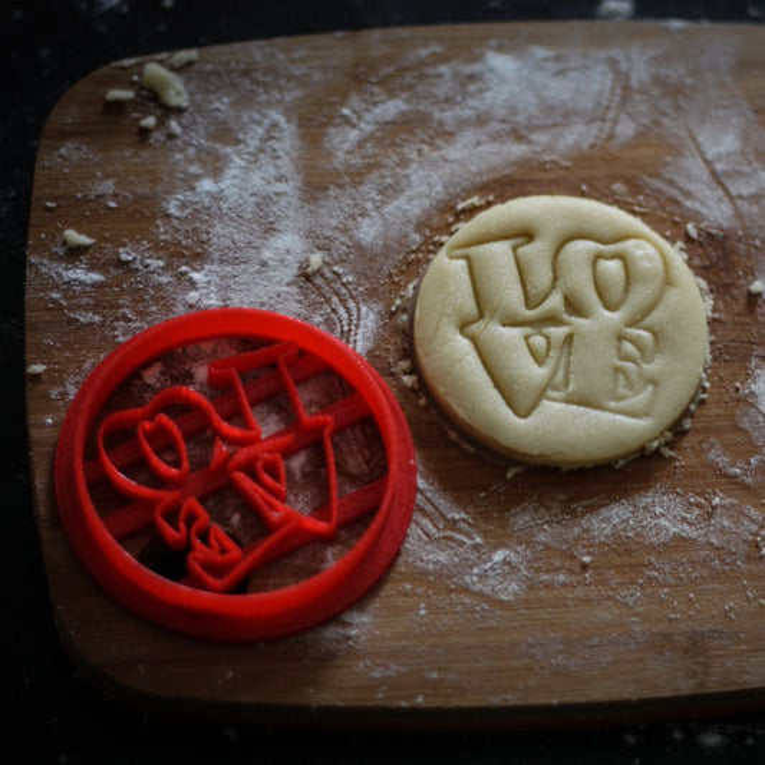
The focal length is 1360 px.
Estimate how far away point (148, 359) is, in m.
0.317
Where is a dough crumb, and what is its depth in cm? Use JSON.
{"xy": [165, 85], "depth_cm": 34.9}
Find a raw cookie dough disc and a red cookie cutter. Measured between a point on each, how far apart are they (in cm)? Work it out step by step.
Raw cookie dough disc: pixel (560, 332), depth ≈ 31.9 cm
Red cookie cutter: pixel (241, 461), depth ≈ 30.4 cm
Gap across the image ≈ 7.9 cm
Depth gap = 31.9 − 30.4 = 1.5 cm
Total distance = √(gap across the image² + depth gap²) = √(7.9² + 1.5²) = 8.0 cm
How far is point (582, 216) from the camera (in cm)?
32.9
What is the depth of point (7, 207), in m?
0.368
